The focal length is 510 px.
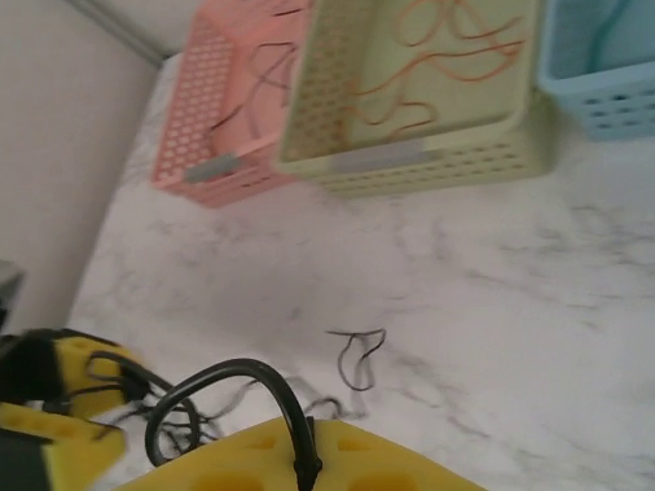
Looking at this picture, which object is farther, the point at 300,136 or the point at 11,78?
the point at 11,78

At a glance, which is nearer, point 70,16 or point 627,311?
point 627,311

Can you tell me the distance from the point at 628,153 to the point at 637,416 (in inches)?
6.56

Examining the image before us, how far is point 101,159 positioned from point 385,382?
0.691m

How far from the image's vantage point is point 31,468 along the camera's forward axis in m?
0.225

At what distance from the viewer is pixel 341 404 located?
406 millimetres

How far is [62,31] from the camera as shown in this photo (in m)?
0.816

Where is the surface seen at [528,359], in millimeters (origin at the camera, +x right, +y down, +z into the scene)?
(129, 73, 333)

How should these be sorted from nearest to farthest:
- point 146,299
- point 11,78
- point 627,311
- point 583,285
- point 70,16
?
1. point 627,311
2. point 583,285
3. point 146,299
4. point 11,78
5. point 70,16

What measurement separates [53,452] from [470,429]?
0.247 meters

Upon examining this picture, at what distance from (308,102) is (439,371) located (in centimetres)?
26.0

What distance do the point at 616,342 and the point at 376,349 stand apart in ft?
0.546

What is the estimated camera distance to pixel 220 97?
67.4 centimetres

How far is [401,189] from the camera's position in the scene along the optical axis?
1.429ft

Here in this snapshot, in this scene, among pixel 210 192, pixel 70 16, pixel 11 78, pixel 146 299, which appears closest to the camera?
pixel 210 192

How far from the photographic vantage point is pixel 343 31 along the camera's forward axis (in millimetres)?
513

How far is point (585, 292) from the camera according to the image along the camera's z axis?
0.327 metres

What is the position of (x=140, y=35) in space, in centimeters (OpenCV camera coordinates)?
(-33.6, -37.7, 89.9)

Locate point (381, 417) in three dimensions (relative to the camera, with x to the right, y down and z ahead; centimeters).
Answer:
(3.9, 12.8, 38.0)

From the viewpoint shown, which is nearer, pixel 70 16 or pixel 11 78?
pixel 11 78

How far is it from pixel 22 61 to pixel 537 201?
0.782 metres

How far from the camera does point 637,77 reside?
0.272m

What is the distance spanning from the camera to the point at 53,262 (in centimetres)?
79.8
